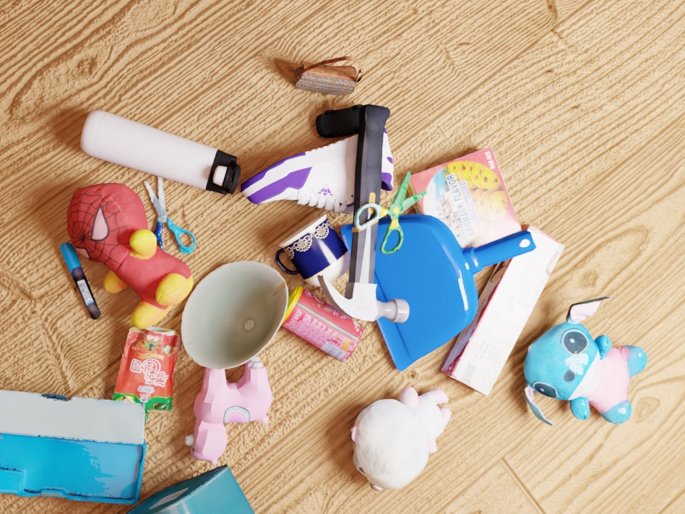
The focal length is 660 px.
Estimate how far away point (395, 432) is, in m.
0.955
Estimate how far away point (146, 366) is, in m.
0.963
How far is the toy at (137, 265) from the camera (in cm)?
94.7
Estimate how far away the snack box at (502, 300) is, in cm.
105.7
